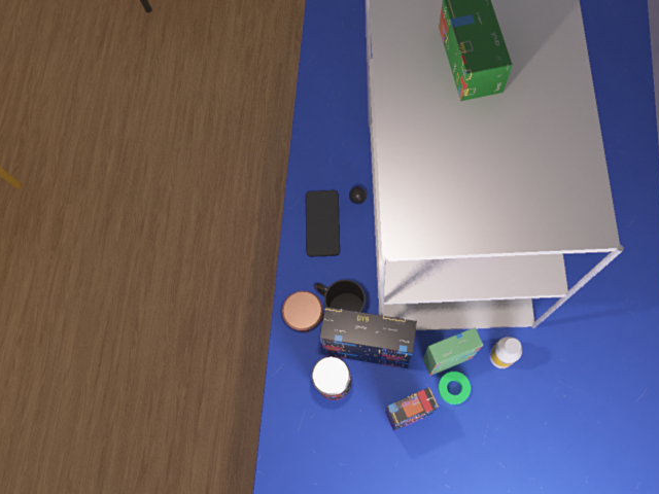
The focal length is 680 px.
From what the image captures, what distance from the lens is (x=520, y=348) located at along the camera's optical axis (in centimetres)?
127.4

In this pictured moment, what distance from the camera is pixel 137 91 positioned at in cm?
258.1

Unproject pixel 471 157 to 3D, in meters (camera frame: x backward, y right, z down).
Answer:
(-0.958, 0.201, -0.126)

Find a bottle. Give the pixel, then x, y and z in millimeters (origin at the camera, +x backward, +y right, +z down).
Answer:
(506,352), at (-1289, 338, 202)

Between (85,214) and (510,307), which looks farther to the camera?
(85,214)

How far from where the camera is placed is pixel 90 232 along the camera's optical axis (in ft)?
7.923

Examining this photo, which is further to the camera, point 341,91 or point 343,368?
point 341,91

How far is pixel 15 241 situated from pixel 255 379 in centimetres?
99.4

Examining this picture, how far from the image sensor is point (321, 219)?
4.926 ft

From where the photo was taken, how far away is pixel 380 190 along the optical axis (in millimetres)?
951

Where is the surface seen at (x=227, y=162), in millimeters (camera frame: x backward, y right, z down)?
(-2466, -369, -307)

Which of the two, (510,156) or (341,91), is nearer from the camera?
(510,156)

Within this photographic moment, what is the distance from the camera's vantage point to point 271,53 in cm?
259.7

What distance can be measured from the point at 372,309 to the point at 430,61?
0.597 metres

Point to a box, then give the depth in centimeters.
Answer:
[475, 47], 93.0 centimeters

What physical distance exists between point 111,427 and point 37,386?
292 millimetres

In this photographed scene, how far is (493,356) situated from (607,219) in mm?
508

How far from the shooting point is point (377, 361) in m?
1.376

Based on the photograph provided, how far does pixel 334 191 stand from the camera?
1.520 m
